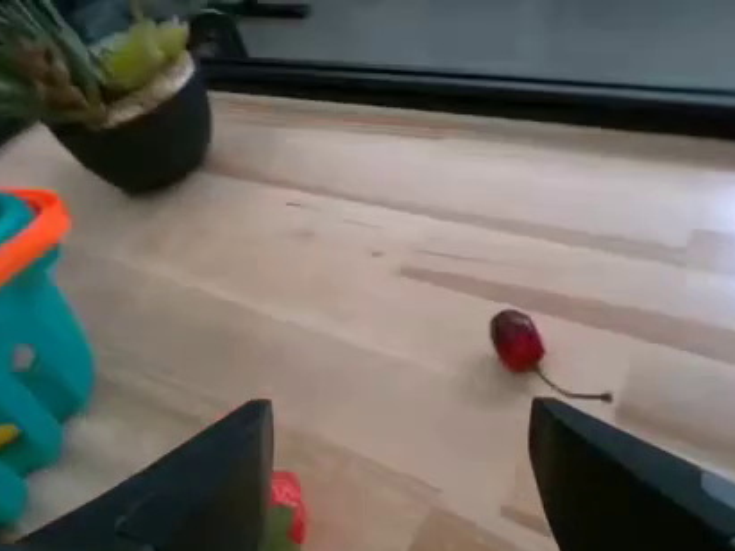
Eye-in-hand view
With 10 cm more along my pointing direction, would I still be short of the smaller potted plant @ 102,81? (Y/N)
Y
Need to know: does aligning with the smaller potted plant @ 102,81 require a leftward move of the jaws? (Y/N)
Y
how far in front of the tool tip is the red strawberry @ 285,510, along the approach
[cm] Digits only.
5.6
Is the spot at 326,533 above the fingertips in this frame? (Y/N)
N
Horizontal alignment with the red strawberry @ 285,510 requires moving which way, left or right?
left
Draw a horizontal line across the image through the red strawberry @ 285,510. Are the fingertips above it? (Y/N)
Y
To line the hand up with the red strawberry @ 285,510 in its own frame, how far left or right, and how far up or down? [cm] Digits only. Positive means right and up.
(-3.3, -6.5)
